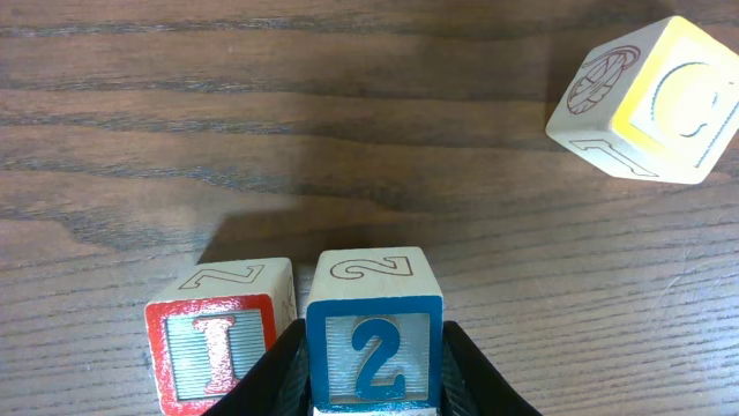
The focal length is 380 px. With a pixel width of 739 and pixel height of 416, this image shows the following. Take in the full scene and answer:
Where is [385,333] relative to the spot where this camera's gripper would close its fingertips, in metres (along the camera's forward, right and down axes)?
(-0.016, 0.004, -0.007)

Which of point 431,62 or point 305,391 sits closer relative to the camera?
point 305,391

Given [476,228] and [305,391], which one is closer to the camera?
[305,391]

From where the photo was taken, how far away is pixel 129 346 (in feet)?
0.382

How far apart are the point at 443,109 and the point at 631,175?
5.7 cm

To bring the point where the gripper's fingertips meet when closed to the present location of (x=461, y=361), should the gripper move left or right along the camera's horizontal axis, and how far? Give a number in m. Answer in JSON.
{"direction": "right", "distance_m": 0.018}

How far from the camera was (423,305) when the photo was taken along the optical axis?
0.079 m

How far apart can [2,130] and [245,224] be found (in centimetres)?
7.2

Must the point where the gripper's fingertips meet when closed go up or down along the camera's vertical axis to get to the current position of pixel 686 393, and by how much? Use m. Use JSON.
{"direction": "down", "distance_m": 0.032}

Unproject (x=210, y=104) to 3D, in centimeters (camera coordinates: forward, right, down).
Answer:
(10.8, -4.7, -3.0)

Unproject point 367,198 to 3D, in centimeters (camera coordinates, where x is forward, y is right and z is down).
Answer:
(11.5, -0.1, -0.3)

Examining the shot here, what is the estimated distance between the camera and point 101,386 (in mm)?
118

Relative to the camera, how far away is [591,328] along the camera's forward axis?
4.96 inches

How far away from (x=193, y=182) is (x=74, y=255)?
43mm

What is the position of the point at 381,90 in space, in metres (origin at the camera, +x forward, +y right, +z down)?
(0.110, 0.003, -0.035)

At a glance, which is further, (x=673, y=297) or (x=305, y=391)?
(x=673, y=297)

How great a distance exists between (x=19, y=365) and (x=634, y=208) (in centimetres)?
20.0

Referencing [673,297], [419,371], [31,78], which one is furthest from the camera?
[673,297]

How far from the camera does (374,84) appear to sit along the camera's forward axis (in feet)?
0.360

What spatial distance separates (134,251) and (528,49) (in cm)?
13.3

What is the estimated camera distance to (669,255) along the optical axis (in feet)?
0.407

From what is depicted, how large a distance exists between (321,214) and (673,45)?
9.7 cm

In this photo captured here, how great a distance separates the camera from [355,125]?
0.111 m

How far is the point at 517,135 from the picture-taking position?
115 mm

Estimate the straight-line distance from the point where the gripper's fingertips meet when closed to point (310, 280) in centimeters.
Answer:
3.1

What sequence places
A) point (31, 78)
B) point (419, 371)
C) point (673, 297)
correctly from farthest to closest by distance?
point (673, 297) → point (31, 78) → point (419, 371)

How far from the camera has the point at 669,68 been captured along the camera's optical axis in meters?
0.085
